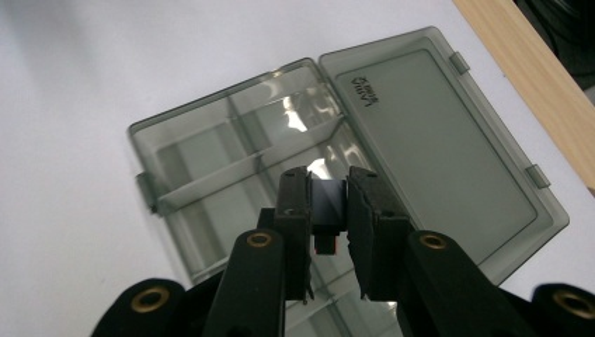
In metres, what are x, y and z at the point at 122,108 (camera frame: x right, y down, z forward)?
(-0.131, -0.045, 0.229)

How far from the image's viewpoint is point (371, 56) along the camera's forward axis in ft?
0.819

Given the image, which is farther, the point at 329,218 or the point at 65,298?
the point at 65,298

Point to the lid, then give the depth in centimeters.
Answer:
(437,134), 25.4 centimeters

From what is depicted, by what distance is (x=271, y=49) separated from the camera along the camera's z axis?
0.259 metres

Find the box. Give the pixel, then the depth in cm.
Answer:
(232, 174), 20.1 cm

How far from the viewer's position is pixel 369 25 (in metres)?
0.278

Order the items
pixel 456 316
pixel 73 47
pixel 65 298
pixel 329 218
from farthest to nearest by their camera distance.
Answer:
1. pixel 73 47
2. pixel 65 298
3. pixel 329 218
4. pixel 456 316

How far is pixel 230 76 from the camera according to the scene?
9.74 inches

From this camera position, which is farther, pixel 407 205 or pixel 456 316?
pixel 407 205

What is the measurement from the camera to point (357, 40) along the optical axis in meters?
0.272

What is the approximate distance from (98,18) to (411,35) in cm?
26.4

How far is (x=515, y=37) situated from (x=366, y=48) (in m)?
0.200

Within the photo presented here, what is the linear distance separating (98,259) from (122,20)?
0.619ft

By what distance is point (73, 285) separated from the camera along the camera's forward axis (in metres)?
0.194

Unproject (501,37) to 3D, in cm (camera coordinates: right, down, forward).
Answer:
(21.9, -14.0, 32.3)

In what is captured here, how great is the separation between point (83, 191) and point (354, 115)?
0.661 feet

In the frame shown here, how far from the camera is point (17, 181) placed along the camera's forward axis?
20.6 centimetres

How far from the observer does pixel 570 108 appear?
1.014ft
